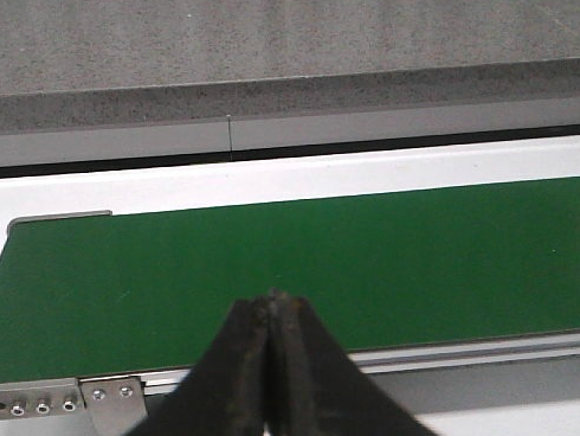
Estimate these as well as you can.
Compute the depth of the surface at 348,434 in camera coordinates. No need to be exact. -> 72 millimeters.
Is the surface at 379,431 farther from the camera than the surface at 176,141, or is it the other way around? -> The surface at 176,141.
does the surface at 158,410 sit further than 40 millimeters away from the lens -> Yes.
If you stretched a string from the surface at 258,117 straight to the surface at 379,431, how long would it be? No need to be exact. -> 565 millimeters.
